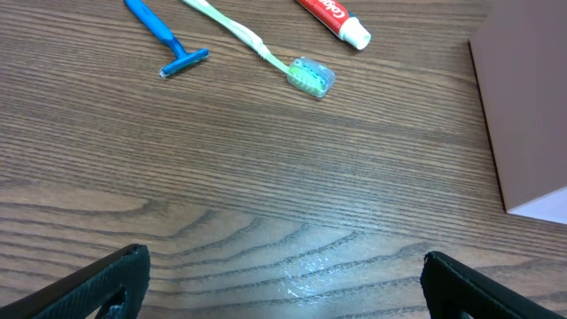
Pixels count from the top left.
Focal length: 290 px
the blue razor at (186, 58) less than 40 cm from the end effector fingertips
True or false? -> true
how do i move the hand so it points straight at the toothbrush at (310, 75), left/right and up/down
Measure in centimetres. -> 2.1 cm right and 3.2 cm up
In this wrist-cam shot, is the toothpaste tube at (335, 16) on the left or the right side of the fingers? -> right
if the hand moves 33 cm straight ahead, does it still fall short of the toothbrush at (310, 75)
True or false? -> false
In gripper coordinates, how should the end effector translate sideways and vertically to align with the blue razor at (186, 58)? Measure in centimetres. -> 7.8 cm left and 4.4 cm up
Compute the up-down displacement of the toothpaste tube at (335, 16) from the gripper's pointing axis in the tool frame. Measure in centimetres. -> 7.5 cm up
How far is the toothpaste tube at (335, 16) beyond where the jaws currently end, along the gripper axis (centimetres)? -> 22.1 cm
